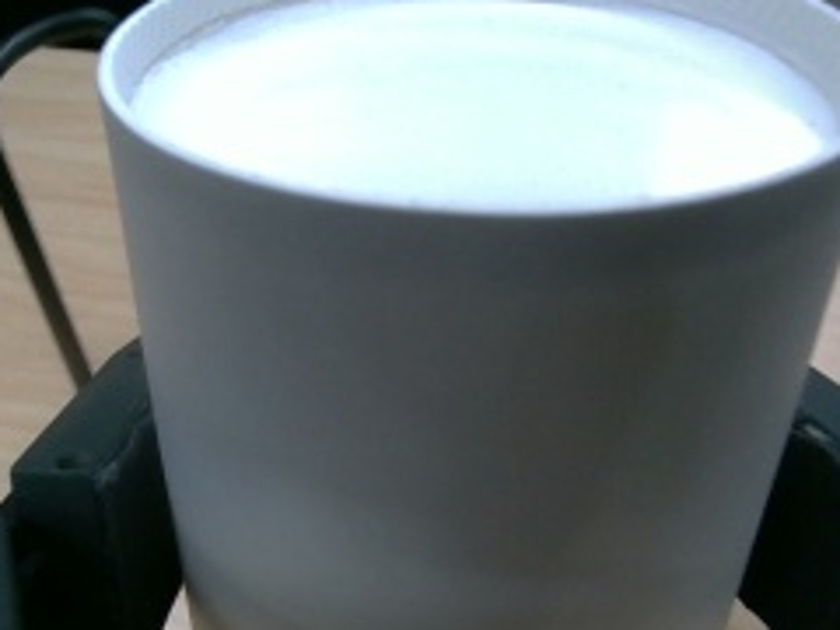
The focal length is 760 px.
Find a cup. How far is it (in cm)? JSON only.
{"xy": [540, 421], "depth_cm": 5.0}
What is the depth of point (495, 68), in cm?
6.9
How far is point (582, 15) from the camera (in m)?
0.077
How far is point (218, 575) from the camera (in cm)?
6.8
